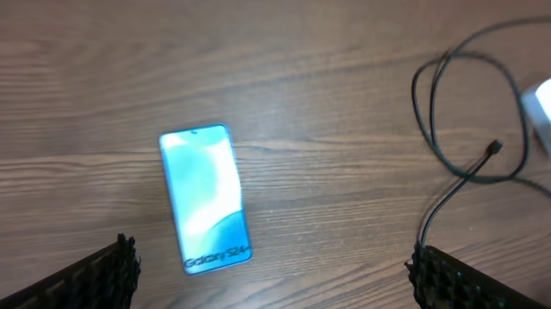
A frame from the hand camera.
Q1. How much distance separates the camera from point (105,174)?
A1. Point (105,174) sits about 311 mm away.

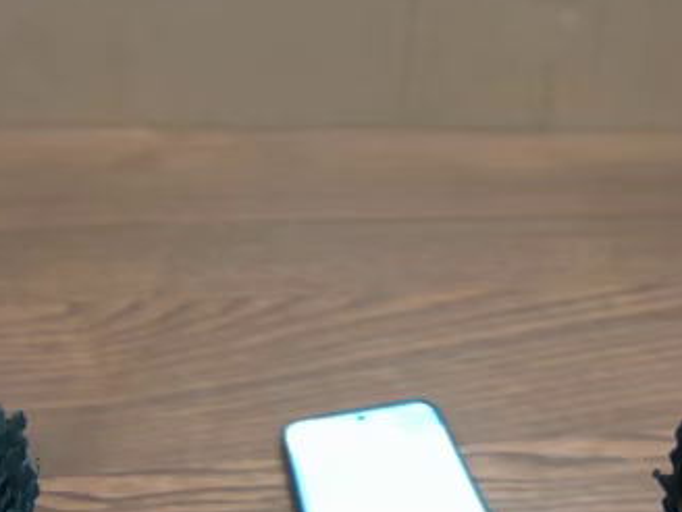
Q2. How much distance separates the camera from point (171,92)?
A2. Point (171,92) sits about 594 mm away.

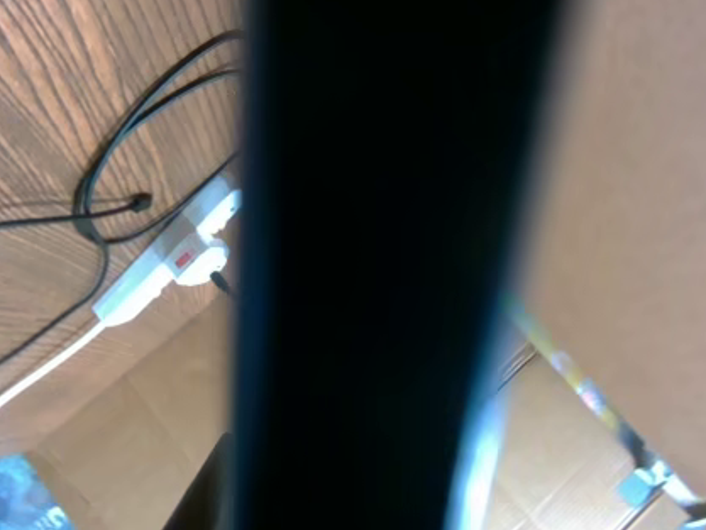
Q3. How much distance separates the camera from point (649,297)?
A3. Point (649,297) sits about 746 mm away.

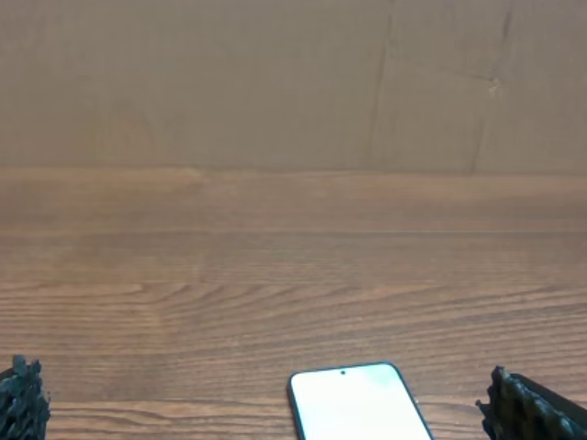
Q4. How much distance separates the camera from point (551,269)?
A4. Point (551,269) sits about 455 mm away.

